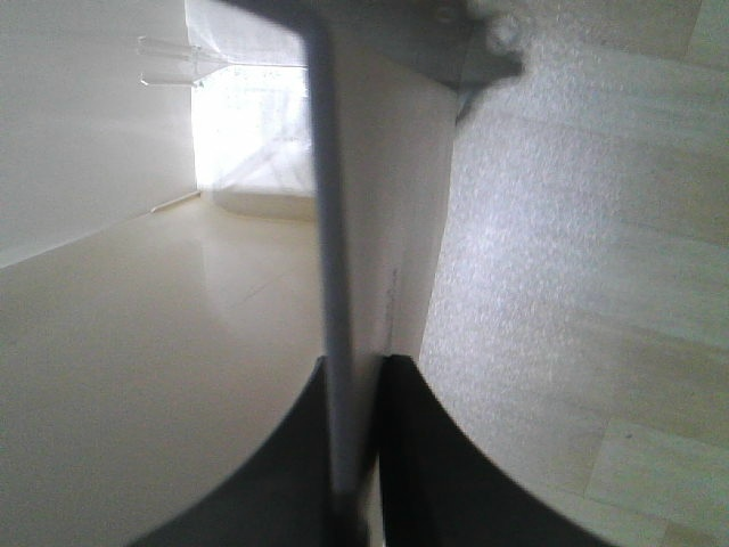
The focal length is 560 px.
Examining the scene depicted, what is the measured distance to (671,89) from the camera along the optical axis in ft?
2.10

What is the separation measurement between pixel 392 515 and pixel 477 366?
689 mm

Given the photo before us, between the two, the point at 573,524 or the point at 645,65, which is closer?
the point at 573,524

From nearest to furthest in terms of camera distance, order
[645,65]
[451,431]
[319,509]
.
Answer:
[319,509] < [451,431] < [645,65]

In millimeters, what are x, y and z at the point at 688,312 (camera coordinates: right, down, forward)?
(384, 71, 676)

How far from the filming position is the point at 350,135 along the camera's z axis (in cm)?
6.5

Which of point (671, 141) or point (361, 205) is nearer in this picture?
point (361, 205)

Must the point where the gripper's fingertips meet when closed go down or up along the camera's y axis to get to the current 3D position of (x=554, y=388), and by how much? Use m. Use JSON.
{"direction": "down", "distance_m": 0.141}

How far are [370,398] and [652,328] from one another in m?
0.68

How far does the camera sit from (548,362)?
0.72 meters

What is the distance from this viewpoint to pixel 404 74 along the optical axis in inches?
4.07

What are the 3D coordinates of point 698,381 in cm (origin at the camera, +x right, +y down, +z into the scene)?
(40.2, 15.4, 68.6)

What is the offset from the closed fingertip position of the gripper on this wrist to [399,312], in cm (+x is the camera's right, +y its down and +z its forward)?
(0.9, -1.5, 1.9)

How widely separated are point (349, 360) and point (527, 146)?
62.7cm

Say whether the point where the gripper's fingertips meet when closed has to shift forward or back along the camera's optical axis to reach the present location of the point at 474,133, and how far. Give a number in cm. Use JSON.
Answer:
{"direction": "forward", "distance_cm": 56.7}

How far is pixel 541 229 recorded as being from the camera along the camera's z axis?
692 mm

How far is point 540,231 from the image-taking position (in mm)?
693

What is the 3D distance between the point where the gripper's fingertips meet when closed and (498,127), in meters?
0.61

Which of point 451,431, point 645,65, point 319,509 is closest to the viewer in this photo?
point 319,509

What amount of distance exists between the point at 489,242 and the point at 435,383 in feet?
0.66

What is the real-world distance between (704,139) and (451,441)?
0.69 meters

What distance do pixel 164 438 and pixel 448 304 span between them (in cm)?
55.3

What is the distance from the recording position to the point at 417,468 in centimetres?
8.0

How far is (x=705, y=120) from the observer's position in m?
0.64

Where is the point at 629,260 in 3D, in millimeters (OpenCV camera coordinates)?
(316, 9, 679)

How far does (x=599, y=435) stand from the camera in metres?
0.72
